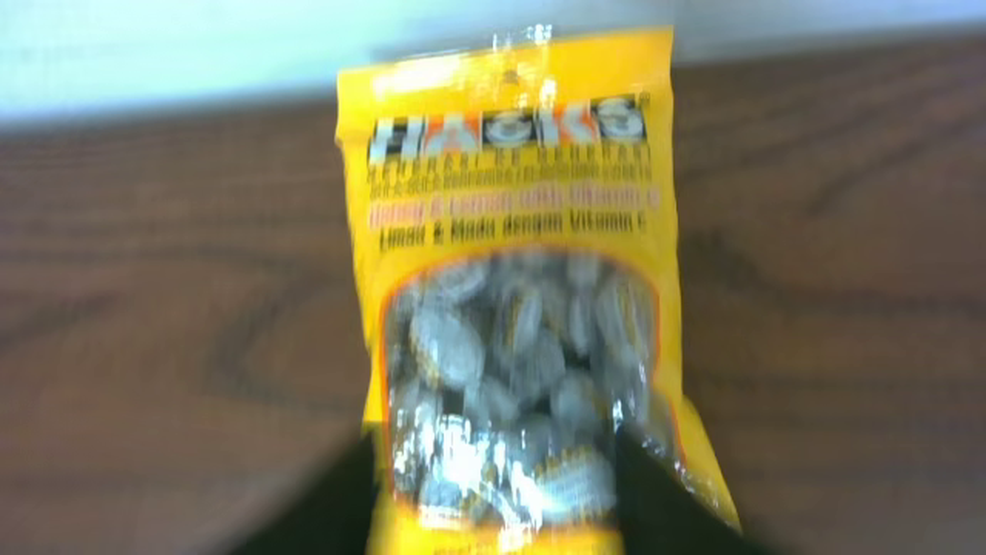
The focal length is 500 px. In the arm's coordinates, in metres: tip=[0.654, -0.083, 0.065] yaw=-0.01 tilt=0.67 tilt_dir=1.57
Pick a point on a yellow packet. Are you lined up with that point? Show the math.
Yellow packet: at (504, 141)
Going straight down, the gripper lands at: (490, 441)
Offset right in the image ≈ 0.004 m
Offset up in the image ≈ 0.089 m
Image right, in the arm's axes = (cos(yaw), sin(yaw)) = (cos(-0.01), sin(-0.01)) = (1.000, -0.010)
Image up, in the arm's axes = (-sin(yaw), cos(yaw)) = (0.010, 1.000)
Move = offset right × image right + offset up × image up = 0.004 × (1.000, -0.010) + 0.089 × (0.010, 1.000) = (0.005, 0.089) m
New position = tip + move = (0.654, -0.083) + (0.005, 0.089) = (0.659, 0.006) m
Distance to move = √(0.005² + 0.089²) = 0.089 m
Lined up (within 0.02 m)? 0.089 ≥ 0.02, so no
